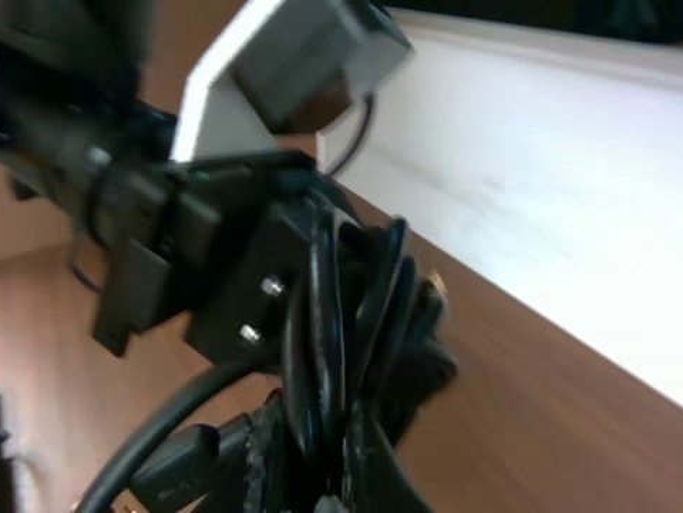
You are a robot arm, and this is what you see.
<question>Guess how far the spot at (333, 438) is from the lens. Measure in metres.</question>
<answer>Roughly 0.074 metres from the viewpoint.</answer>
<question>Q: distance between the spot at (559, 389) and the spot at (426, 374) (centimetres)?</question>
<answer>Roughly 55.8 centimetres in a straight line.</answer>
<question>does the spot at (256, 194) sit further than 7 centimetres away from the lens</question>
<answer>Yes</answer>
